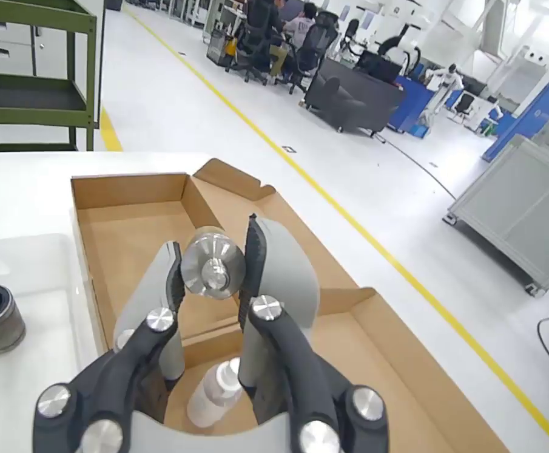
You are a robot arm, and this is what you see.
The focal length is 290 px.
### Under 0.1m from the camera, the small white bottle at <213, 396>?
No

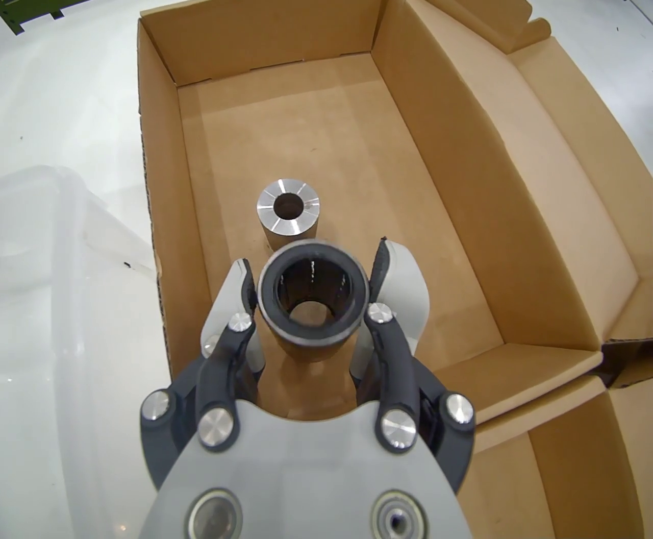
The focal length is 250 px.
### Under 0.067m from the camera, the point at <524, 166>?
No

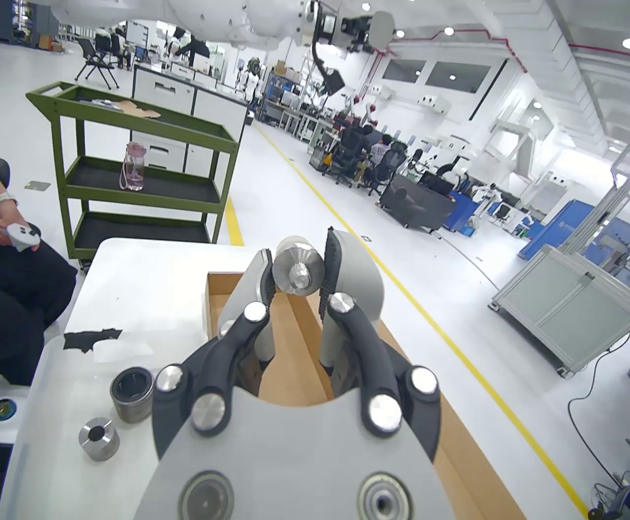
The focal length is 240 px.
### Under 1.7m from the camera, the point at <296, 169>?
No

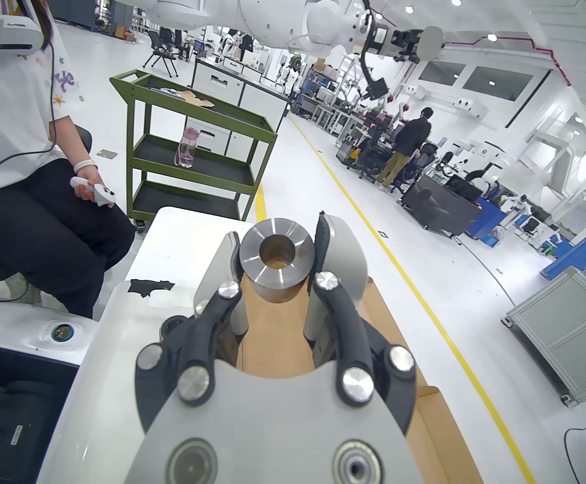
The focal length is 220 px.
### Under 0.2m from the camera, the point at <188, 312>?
No

